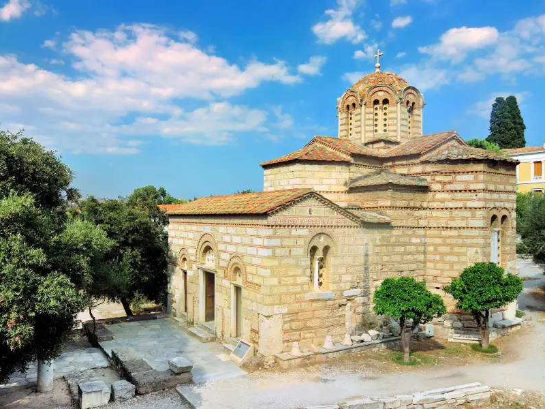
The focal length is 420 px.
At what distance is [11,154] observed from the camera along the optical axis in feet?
25.9

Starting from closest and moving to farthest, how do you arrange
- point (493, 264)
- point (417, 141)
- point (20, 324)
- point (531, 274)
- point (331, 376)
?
point (20, 324) → point (331, 376) → point (493, 264) → point (417, 141) → point (531, 274)

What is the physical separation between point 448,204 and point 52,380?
12.0 m

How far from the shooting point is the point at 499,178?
13390 mm

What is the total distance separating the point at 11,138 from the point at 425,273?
12158mm

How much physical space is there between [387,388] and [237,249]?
511cm

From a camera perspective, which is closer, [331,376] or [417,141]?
[331,376]

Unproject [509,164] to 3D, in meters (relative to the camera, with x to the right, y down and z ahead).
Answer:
(7.61, -1.28, 13.61)

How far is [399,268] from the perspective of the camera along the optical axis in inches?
522

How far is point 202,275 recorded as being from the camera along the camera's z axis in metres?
13.9

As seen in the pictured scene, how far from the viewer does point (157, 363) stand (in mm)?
10861

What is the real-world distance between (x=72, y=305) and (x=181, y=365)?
10.2 ft

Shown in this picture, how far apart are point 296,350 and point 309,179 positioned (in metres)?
5.92

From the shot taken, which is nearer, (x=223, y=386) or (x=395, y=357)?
(x=223, y=386)

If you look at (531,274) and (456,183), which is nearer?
(456,183)

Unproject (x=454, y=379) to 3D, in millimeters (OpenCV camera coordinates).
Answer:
(4290, 4117, 9938)

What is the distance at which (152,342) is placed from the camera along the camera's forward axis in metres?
12.6

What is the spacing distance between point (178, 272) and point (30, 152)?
8162mm

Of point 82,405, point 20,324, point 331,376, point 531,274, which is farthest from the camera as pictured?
point 531,274

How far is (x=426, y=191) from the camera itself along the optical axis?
13.8 metres

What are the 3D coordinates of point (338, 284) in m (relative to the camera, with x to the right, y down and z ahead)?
(1.84, 2.25, 11.79)

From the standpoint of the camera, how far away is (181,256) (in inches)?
602

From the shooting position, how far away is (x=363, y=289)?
12308 mm
